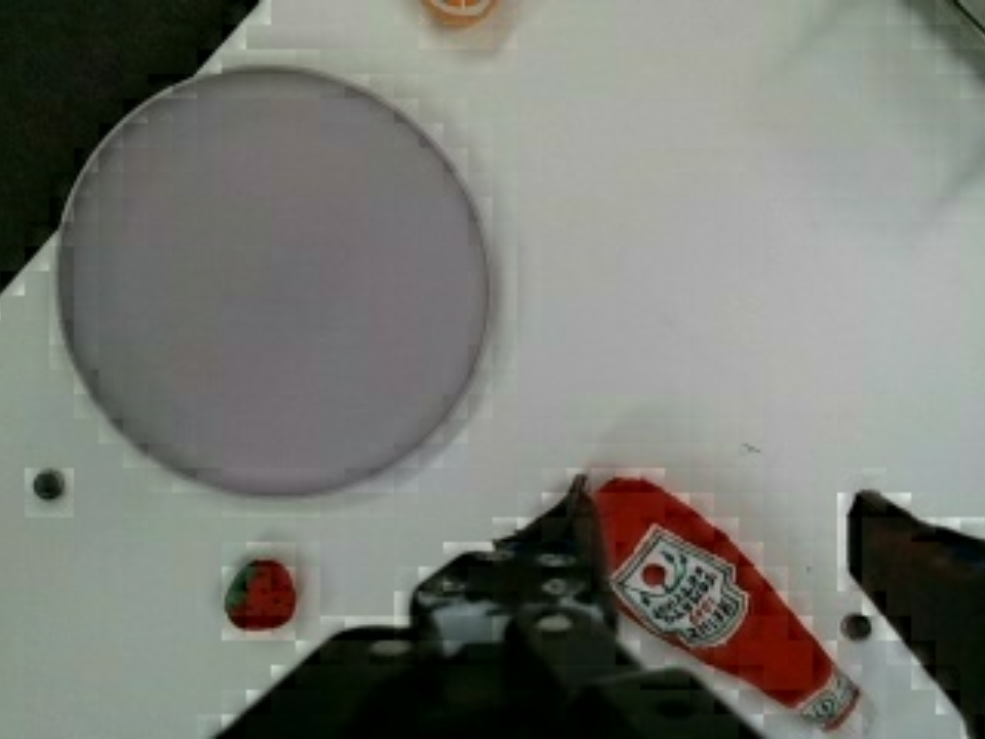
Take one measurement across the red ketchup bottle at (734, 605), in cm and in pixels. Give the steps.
Physical span ≈ 5.6 cm
Edges: (697, 655), (758, 574)
Apparent span = √((758 − 697)² + (655 − 574)²) = 101 px
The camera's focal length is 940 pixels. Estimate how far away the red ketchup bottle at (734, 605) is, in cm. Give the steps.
Distance from the camera = focal length × physical span / apparent span = 940 × 5.6 / 101 = 52.1 cm
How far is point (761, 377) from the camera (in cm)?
54.7
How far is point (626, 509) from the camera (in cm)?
52.8
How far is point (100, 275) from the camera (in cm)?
50.3
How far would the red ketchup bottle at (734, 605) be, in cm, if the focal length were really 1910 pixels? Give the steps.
Distance from the camera = focal length × physical span / apparent span = 1910 × 5.6 / 101 = 105.9 cm
